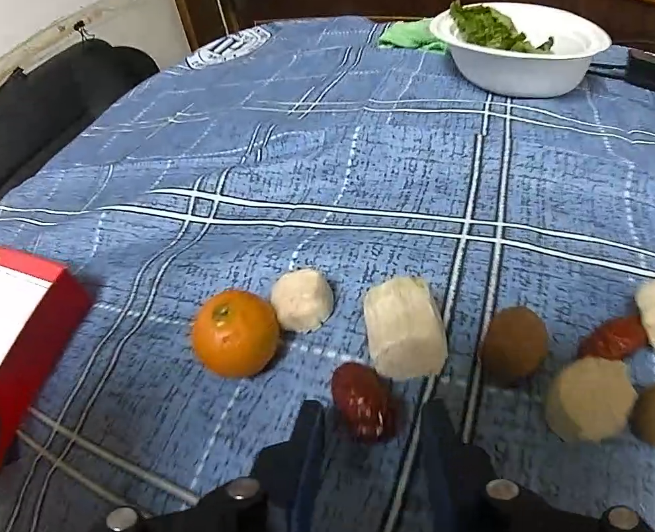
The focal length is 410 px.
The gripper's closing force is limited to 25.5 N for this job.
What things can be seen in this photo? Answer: There is an orange fruit, wrinkled red dates, pale cut chunks, round brown items, a red box-like object, a green cloth and a white bowl of leafy greens on a blue patterned cloth.
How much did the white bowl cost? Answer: I can't tell what the bowl cost from the photo.
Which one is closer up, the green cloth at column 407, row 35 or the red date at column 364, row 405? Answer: the red date
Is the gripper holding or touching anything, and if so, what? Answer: A wrinkled dark red date sits between the tips of the open gripper, but it doesn't look gripped, and I can't tell for sure whether it is being touched.
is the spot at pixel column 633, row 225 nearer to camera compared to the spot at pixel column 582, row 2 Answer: yes
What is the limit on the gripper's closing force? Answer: The closing force is limited to 25.5 N.
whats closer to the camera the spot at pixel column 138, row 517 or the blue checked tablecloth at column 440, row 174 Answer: the spot at pixel column 138, row 517
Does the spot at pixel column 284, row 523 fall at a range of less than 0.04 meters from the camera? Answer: no
